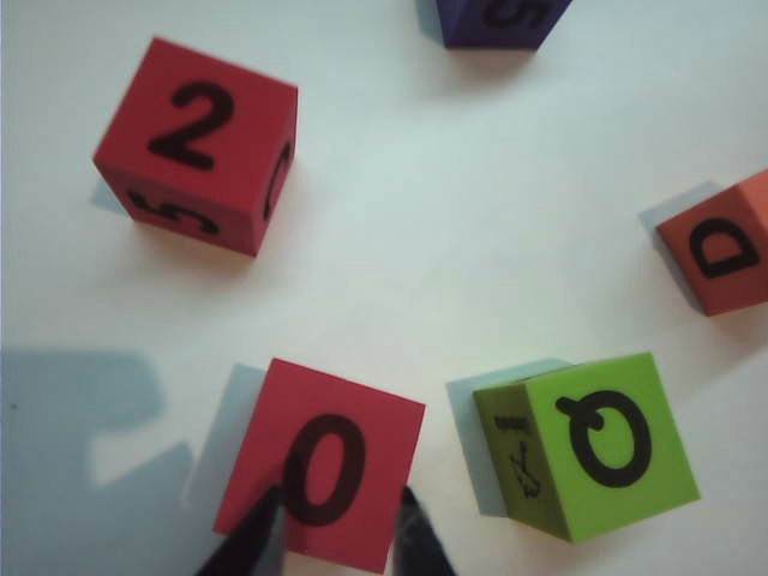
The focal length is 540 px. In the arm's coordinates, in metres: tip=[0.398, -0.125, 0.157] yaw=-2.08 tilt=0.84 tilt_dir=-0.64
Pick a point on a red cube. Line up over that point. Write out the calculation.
Red cube: pixel (193, 155)
Spot straight below the gripper: (324, 493)
Gap right in the picture ~ -0.049 m
Gap up in the picture ~ 0.101 m
Picture right, in the arm's axes = (cos(yaw), sin(yaw)) = (cos(-2.08), sin(-2.08)) = (-0.487, -0.873)
Picture up, in the arm's axes = (-sin(yaw), cos(yaw)) = (0.873, -0.487)
Move = gap right * picture right + gap up * picture up = -0.049 * (-0.487, -0.873) + 0.101 * (0.873, -0.487) = (0.112, -0.006) m
Target = tip + move = (0.398, -0.125) + (0.112, -0.006) = (0.510, -0.131) m
Distance to move = sqrt(0.112**2 + (-0.006)**2) = 0.112 m
Already lined up (within 0.02 m)? 0.112 >= 0.02, so no
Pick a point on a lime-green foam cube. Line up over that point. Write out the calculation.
Lime-green foam cube: pixel (588, 453)
Spot straight below the gripper: (324, 493)
Gap right in the picture ~ 0.085 m
Gap up in the picture ~ 0.014 m
Picture right, in the arm's axes = (cos(yaw), sin(yaw)) = (cos(-2.08), sin(-2.08)) = (-0.487, -0.873)
Picture up, in the arm's axes = (-sin(yaw), cos(yaw)) = (0.873, -0.487)
Move = gap right * picture right + gap up * picture up = 0.085 * (-0.487, -0.873) + 0.014 * (0.873, -0.487) = (-0.029, -0.081) m
Target = tip + move = (0.398, -0.125) + (-0.029, -0.081) = (0.369, -0.206) m
Distance to move = sqrt((-0.029)**2 + (-0.081)**2) = 0.086 m
Already lined up (within 0.02 m)? 0.086 >= 0.02, so no
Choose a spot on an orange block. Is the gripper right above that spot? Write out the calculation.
Orange block: pixel (715, 240)
Spot straight below the gripper: (324, 493)
Gap right in the picture ~ 0.164 m
Gap up in the picture ~ 0.106 m
Picture right, in the arm's axes = (cos(yaw), sin(yaw)) = (cos(-2.08), sin(-2.08)) = (-0.487, -0.873)
Picture up, in the arm's axes = (-sin(yaw), cos(yaw)) = (0.873, -0.487)
Move = gap right * picture right + gap up * picture up = 0.164 * (-0.487, -0.873) + 0.106 * (0.873, -0.487) = (0.013, -0.195) m
Target = tip + move = (0.398, -0.125) + (0.013, -0.195) = (0.411, -0.320) m
Distance to move = sqrt(0.013**2 + (-0.195)**2) = 0.195 m
Lined up (within 0.02 m)? 0.195 >= 0.02, so no
